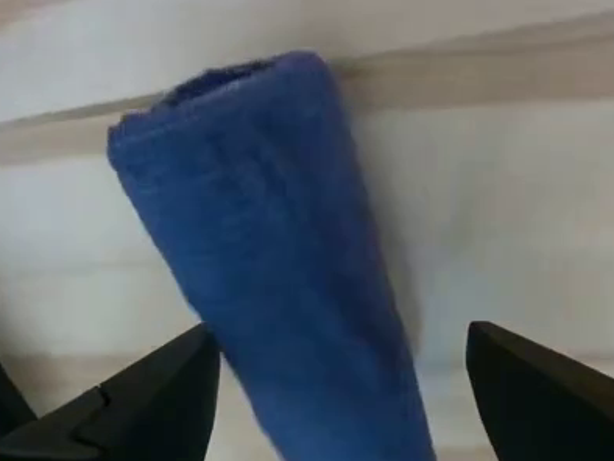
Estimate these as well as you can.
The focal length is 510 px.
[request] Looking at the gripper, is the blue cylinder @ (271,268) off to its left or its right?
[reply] left
